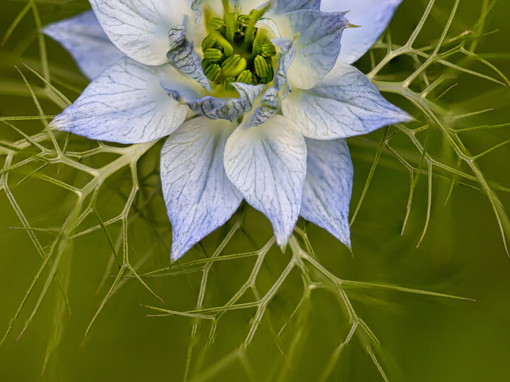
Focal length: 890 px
What's the depth of the white petal at [196, 183] in this frame?
=> 0.095 m
Report the point-to-point distance between point [108, 114] and the white petal at [196, 183].
=> 0.012 m
Say the depth of point [108, 114].
=> 0.093 m
Checking: how far is point [118, 86] from my camera right now?
=> 0.095 m
